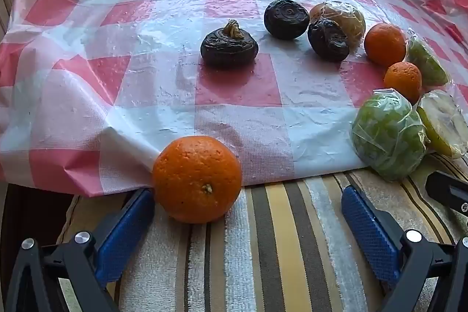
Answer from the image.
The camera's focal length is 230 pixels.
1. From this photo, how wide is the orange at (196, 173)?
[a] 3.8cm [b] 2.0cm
a
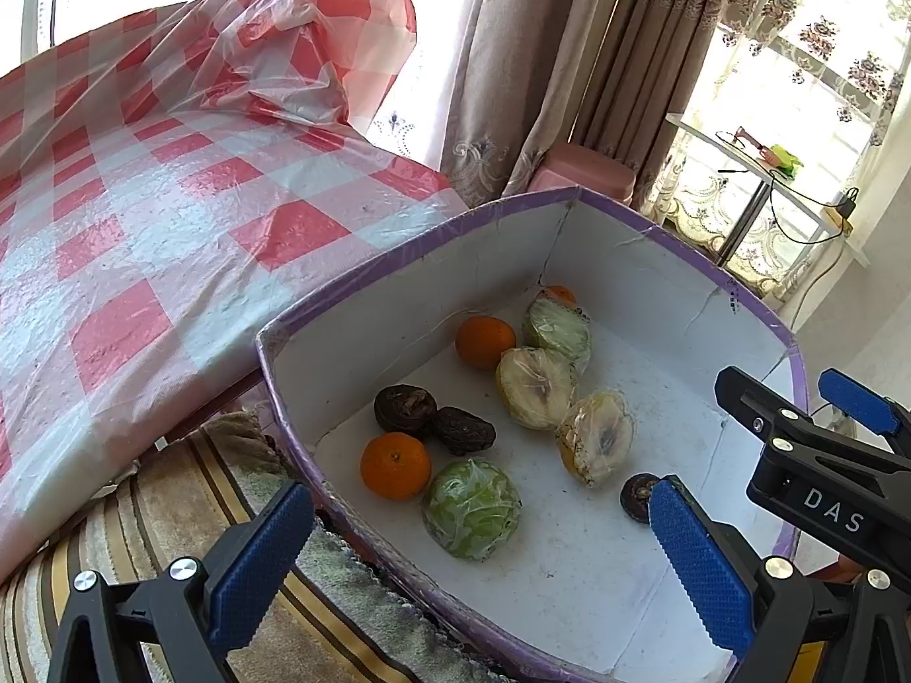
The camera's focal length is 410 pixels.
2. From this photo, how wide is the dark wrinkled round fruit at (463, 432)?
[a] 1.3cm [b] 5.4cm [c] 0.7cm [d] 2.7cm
d
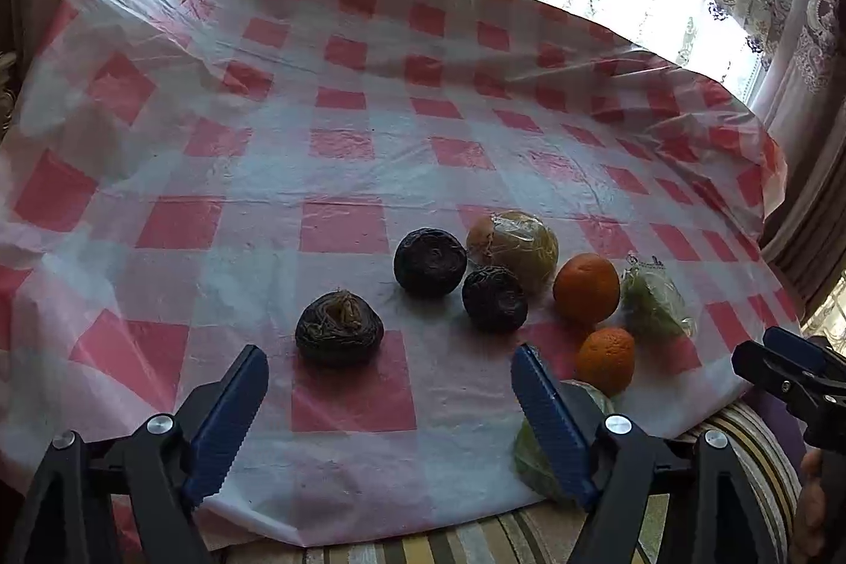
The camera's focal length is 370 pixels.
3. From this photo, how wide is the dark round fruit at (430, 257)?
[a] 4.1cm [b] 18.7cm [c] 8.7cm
a
